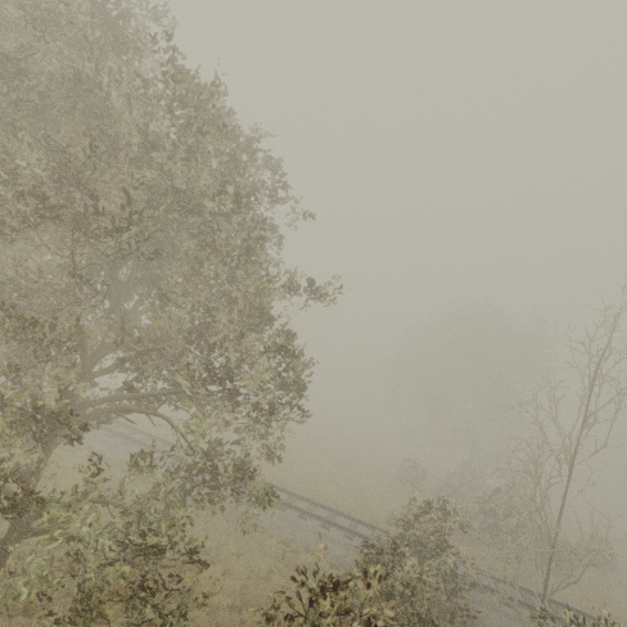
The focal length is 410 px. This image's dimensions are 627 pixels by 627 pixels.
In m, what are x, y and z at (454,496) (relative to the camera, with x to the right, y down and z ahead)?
(9.49, 12.08, 28.46)

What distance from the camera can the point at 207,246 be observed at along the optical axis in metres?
8.14

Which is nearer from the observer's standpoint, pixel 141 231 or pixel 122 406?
pixel 141 231

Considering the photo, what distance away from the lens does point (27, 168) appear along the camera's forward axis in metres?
6.30

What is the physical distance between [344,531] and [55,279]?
1516cm

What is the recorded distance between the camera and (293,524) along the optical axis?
17.3 m

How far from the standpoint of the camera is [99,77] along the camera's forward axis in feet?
19.9

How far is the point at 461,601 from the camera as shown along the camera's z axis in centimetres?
1531

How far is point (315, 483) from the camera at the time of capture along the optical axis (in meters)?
24.1

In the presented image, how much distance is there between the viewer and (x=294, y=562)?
14.5 metres

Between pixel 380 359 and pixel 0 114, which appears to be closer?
pixel 0 114

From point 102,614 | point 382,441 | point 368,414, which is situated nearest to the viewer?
point 102,614

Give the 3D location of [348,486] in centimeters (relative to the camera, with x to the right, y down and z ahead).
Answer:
(223, 1036, 2612)

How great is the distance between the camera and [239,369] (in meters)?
8.58

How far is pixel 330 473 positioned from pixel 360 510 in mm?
7248

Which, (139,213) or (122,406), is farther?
(122,406)

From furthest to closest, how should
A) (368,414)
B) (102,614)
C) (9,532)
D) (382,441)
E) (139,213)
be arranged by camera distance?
(368,414) → (382,441) → (9,532) → (102,614) → (139,213)

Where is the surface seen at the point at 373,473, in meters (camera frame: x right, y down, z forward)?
(4.51, 11.65, 31.58)

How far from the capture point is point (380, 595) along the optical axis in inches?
459
